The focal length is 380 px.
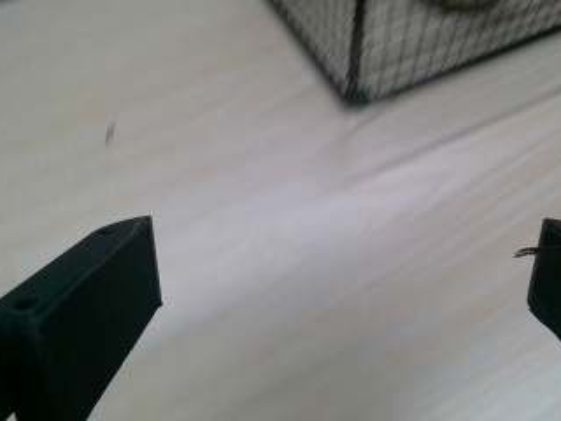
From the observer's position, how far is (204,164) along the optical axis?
25.8cm

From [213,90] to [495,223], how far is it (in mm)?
216

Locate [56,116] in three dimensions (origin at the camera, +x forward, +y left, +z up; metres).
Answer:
(0.295, 0.166, 0.070)

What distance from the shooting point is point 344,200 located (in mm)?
233

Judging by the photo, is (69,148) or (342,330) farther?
(69,148)

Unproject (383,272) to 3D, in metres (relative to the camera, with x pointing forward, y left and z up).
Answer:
(0.208, -0.057, -0.035)

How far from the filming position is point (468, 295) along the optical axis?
196 millimetres

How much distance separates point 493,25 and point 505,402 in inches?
10.46

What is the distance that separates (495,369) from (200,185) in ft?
0.644

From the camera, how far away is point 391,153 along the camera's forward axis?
245 mm

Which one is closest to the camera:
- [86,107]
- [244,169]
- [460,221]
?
[460,221]

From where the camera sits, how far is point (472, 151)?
23.9cm

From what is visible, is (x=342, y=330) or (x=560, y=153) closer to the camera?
(x=342, y=330)

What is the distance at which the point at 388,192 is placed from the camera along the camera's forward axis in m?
0.232

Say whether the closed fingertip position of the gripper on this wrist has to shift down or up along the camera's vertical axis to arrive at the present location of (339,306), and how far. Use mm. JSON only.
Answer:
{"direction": "down", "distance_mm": 44}

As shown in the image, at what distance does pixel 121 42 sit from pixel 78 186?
143mm

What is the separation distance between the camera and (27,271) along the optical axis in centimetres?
23.4

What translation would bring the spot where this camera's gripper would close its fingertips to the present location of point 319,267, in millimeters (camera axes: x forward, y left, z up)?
(102, -4, -25)

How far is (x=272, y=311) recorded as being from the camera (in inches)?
8.09

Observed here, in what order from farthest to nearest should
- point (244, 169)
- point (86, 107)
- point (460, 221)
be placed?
1. point (86, 107)
2. point (244, 169)
3. point (460, 221)

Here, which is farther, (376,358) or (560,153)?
(560,153)

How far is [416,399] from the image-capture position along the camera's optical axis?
0.581 ft

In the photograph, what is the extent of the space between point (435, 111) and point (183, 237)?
7.42 inches

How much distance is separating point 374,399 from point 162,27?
1.074 ft

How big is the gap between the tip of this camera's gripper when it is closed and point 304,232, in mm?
113

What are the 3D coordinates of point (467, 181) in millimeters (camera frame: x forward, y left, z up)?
(229, -117, 18)

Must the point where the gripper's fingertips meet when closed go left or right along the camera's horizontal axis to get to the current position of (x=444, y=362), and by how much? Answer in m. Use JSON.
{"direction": "right", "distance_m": 0.063}
